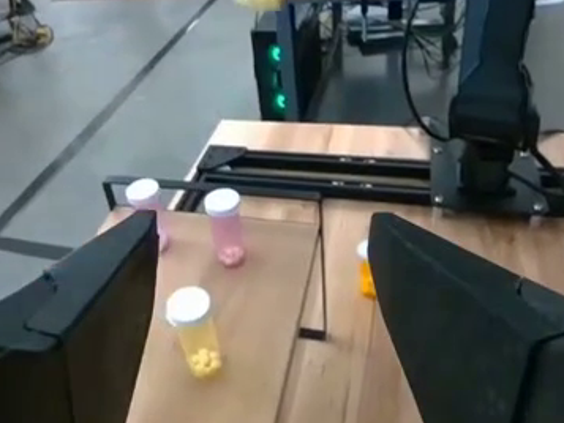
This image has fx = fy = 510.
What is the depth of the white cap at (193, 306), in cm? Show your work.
Physical size: about 2.5 cm
Opposite edges: (166, 306), (209, 306)
Size in the image = 209 - 166 = 43 px
Distance = focal length * physical size / size in the image = 510 * 2.5 / 43 = 29.7 cm
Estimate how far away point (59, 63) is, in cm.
335.8
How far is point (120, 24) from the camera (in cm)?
381.8
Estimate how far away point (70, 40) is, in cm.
368.4
